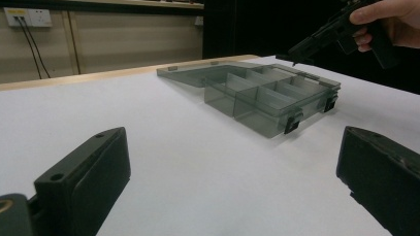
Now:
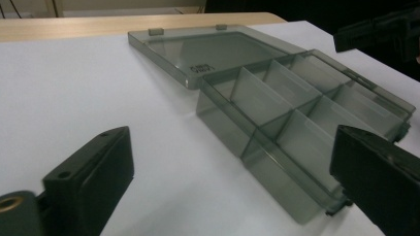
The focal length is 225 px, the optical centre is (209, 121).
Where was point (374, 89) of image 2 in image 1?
[317, 79]
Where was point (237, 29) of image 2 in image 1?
[225, 63]
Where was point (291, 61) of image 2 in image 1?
[261, 70]
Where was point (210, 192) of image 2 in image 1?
[217, 129]
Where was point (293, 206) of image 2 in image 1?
[264, 129]
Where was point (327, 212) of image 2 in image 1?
[285, 133]
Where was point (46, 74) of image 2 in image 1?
[117, 91]
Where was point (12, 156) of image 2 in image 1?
[114, 120]
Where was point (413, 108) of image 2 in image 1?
[338, 83]
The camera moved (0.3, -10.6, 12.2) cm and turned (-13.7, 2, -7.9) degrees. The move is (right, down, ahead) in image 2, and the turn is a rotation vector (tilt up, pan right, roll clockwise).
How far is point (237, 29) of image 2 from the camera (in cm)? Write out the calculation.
In image 1: (225, 63)
Lens distortion: small
With the camera's turn undone = (225, 63) rotated by (13.7, -2, 7.9) degrees = (231, 4)
Disparity in y = 4 - 29 = -25 px
Pixels from centre = 4 - 121 = -117 px
Depth = (focal length * move down - pixels from centre * move ahead) / disparity = (225 * (-10.6) - (-117) * 12.2) / (-25) = (-2385 - (-1427.4)) / (-25) = -957.6 / (-25) = 38.3 cm
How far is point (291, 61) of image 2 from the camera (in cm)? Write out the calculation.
In image 1: (261, 70)
Lens distortion: small
With the camera's turn undone = (261, 70) rotated by (13.7, -2, 7.9) degrees = (268, 18)
Disparity in y = 18 - 61 = -43 px
Pixels from centre = 18 - 121 = -103 px
Depth = (focal length * move down - pixels from centre * move ahead) / disparity = (225 * (-10.6) - (-103) * 12.2) / (-43) = (-2385 - (-1256.6)) / (-43) = -1128.4 / (-43) = 26.2 cm
